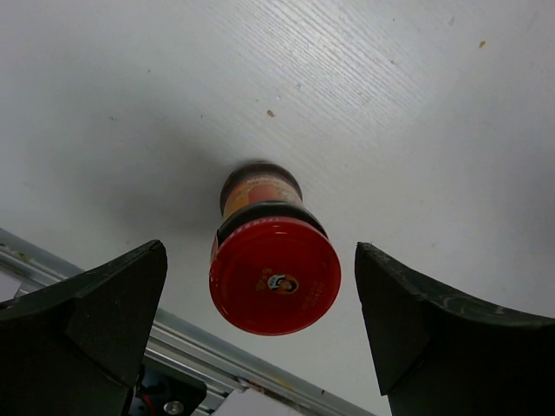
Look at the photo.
<question>Find the depth of pixel (x=231, y=300). Give it in mm. Tell me briefly.</question>
<answer>Looking through the camera, pixel (x=231, y=300) is about 169 millimetres away.</answer>
<question>Find the depth of pixel (x=26, y=176). Give it in mm. Tell me briefly.</question>
<answer>Looking through the camera, pixel (x=26, y=176) is about 269 millimetres away.</answer>
<question>Find the depth of pixel (x=469, y=124). Give it in mm. Tell me briefly.</question>
<answer>Looking through the camera, pixel (x=469, y=124) is about 285 millimetres away.</answer>
<question>Find the depth of pixel (x=305, y=289). Give it in mm. Tell me briefly.</question>
<answer>Looking through the camera, pixel (x=305, y=289) is about 171 millimetres away.</answer>
